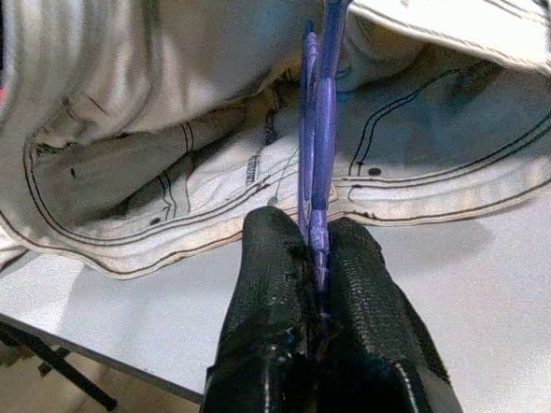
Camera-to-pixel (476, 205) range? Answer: 19.8 centimetres.
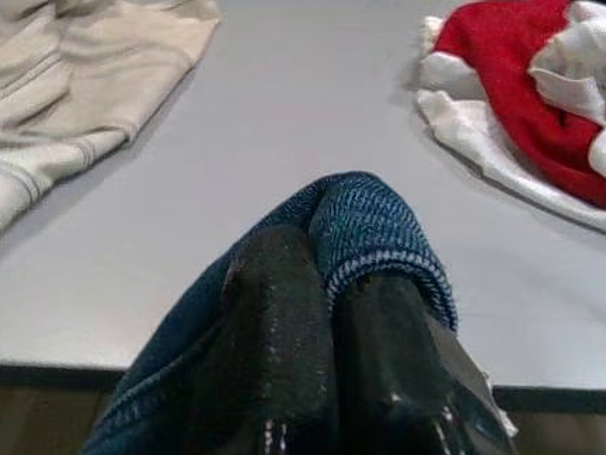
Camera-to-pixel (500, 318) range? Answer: 26.7 centimetres.
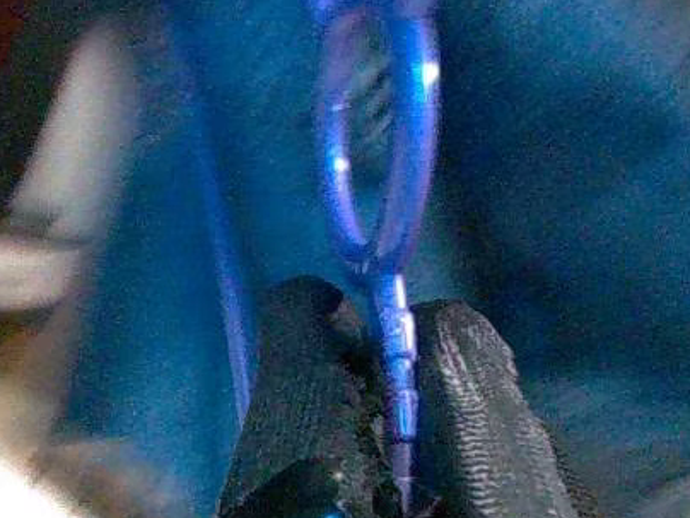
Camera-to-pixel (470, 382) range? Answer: 7.0 centimetres.
